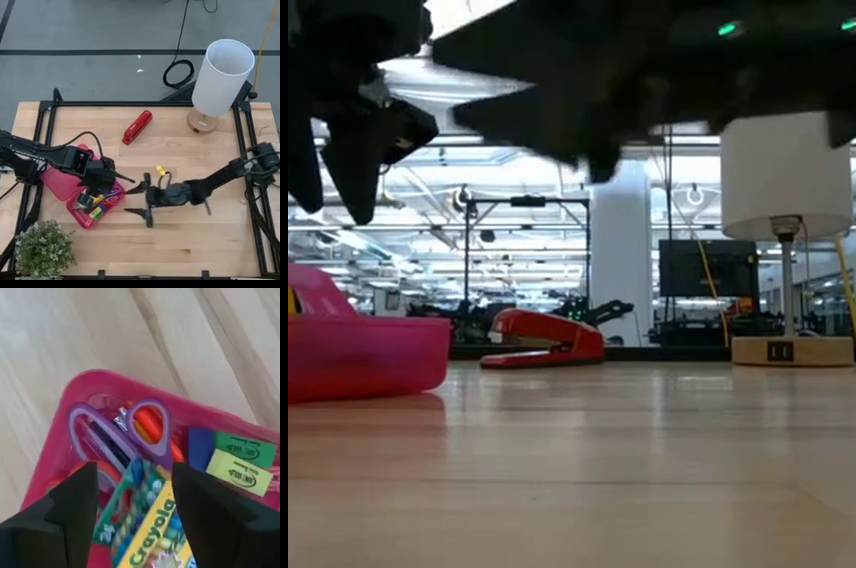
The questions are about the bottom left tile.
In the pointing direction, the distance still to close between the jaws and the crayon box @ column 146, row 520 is 3.1 cm.
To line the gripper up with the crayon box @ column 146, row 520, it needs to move 1.0 cm to the right.
